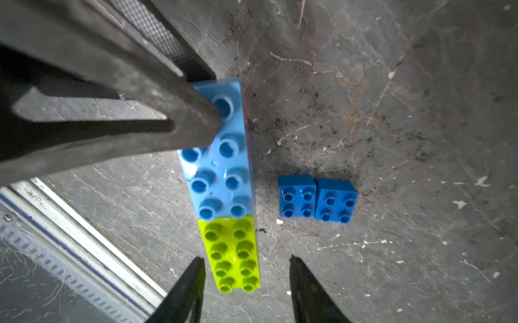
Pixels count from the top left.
fingertips → the small blue brick at [297, 187]	8.0 cm
